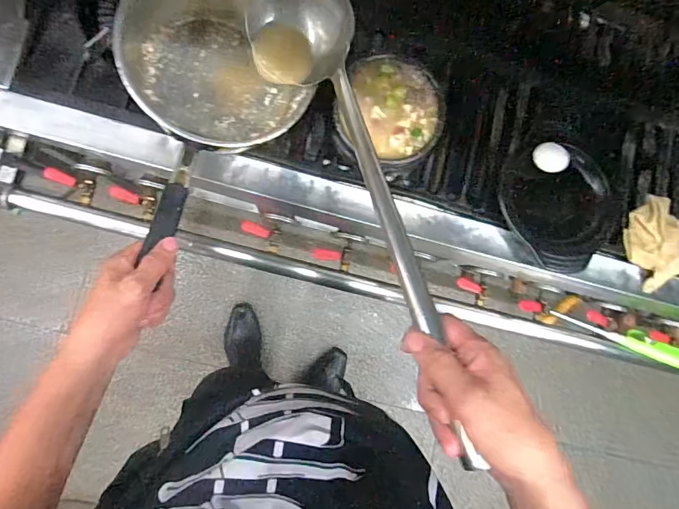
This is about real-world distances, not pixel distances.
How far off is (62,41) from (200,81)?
20.4cm

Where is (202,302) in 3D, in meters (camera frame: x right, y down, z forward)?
(-0.415, 0.144, 1.344)

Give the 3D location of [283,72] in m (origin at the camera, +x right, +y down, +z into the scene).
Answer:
(-0.067, -0.217, 0.523)

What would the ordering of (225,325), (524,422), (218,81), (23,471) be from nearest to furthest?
(524,422) < (23,471) < (218,81) < (225,325)

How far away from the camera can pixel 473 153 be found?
2.245 feet

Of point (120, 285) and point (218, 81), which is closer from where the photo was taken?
point (120, 285)

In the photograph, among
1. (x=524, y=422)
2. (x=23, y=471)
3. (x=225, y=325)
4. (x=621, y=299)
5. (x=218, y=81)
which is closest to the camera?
(x=524, y=422)

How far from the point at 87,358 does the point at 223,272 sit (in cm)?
95.5

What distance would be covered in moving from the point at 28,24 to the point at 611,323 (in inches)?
39.64

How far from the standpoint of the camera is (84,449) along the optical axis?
1.226 metres

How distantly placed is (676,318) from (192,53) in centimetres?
90.1

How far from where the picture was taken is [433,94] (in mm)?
605

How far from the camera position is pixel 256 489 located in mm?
330

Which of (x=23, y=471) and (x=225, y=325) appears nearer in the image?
(x=23, y=471)

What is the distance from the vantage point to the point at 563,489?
1.084 ft

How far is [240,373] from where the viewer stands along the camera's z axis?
1323mm

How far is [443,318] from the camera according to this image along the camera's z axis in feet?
1.279

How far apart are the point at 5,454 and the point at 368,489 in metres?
0.301

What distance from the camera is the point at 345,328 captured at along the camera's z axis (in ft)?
4.589

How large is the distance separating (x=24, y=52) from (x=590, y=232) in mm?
855

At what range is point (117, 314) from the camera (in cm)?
41.4

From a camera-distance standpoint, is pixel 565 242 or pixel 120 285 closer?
pixel 120 285

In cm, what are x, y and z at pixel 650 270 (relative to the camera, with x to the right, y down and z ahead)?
(47.2, 2.3, 71.5)
